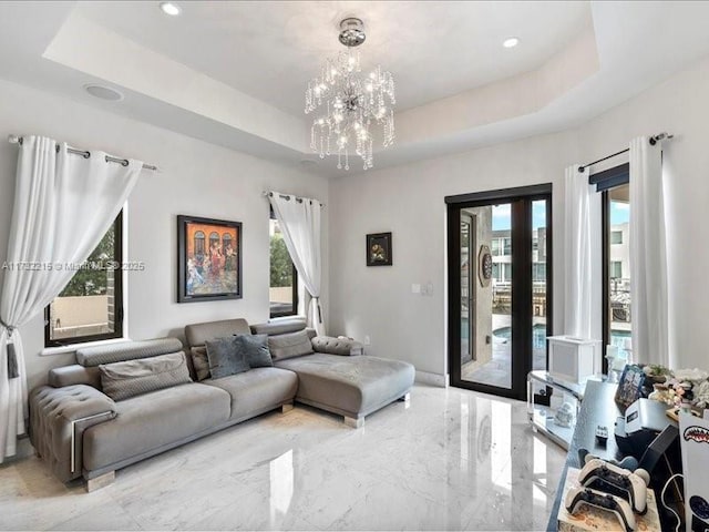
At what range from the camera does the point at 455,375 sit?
465 cm

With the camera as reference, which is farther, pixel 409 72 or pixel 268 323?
pixel 268 323

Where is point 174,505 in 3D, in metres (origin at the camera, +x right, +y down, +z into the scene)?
(-1.10, 1.46, 2.29)

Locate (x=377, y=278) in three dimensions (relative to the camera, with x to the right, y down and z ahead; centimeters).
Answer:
(32, 18, 523)

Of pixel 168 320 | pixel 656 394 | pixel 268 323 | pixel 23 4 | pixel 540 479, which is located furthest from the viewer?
pixel 268 323

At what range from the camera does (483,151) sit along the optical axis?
435 cm

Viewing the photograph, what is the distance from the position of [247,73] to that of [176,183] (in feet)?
4.44

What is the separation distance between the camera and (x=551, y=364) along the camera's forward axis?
347 cm

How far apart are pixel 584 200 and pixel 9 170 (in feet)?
15.9

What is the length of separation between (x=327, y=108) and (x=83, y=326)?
3.13 metres

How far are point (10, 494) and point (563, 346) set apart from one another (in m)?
4.22

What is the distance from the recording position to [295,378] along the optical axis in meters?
3.80

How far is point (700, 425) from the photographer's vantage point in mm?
1033

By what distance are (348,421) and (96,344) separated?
235 centimetres

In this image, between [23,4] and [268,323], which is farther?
[268,323]

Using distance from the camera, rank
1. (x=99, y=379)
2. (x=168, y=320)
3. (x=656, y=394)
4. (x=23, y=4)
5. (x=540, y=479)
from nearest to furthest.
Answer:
1. (x=656, y=394)
2. (x=23, y=4)
3. (x=540, y=479)
4. (x=99, y=379)
5. (x=168, y=320)

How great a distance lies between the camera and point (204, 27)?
8.85ft

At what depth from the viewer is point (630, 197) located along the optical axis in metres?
2.82

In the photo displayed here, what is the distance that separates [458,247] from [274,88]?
2755 millimetres

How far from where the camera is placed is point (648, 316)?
104 inches

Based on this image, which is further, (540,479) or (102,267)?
(102,267)

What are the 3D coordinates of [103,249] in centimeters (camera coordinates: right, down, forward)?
(-229, -15, 343)

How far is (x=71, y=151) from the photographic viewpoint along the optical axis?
3082 millimetres
